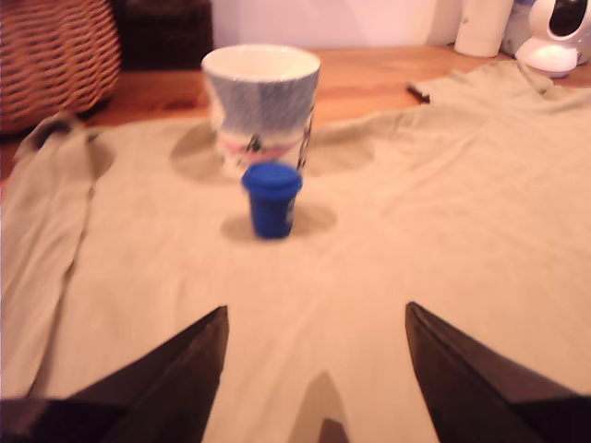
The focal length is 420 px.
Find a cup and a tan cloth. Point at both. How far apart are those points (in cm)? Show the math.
Cup: pixel (261, 85), depth ~ 26.2 cm
Tan cloth: pixel (448, 205), depth ~ 29.7 cm
Gap in the image plane ~ 14.9 cm
Depth gap = 29.7 - 26.2 = 3.5 cm
Straight-line distance = sqrt(gap in the image plane**2 + depth gap**2) = sqrt(14.9**2 + 3.5**2) = 15.3 cm
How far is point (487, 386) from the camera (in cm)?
7.9
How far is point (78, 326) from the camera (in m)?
0.193
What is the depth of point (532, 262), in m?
0.250
